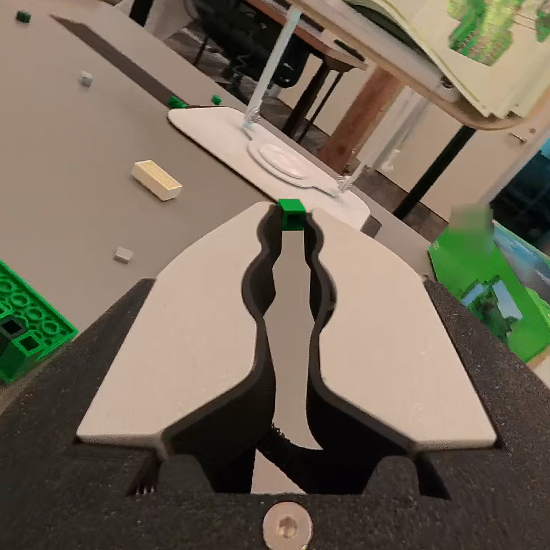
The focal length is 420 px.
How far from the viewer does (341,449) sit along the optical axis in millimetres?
74

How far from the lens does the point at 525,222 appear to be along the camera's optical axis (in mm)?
3536

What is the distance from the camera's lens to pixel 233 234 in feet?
0.362

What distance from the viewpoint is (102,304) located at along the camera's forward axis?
0.663 ft

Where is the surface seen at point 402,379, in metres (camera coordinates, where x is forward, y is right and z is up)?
(0.073, 0.022, -0.018)

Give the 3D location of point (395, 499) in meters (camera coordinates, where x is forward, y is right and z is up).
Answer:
(0.054, 0.015, -0.028)

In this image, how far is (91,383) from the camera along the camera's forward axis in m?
0.074

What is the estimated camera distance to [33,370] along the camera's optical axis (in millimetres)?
164

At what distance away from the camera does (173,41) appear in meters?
3.480

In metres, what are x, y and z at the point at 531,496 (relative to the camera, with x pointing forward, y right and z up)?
(0.058, 0.035, -0.030)

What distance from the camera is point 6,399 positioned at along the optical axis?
0.152 meters

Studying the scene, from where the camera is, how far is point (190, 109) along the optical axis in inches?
17.30
